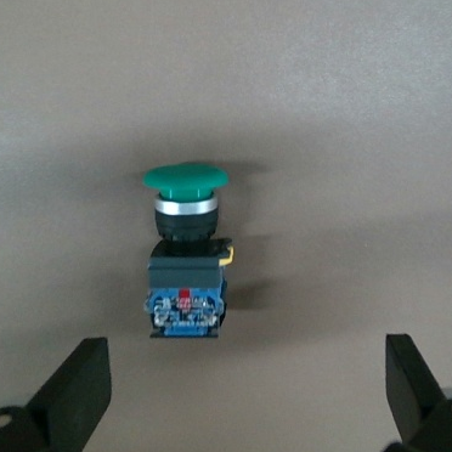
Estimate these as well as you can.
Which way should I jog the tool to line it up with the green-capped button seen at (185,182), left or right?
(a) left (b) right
a

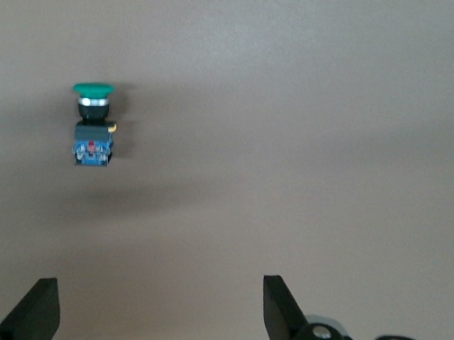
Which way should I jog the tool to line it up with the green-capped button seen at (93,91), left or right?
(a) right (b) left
b

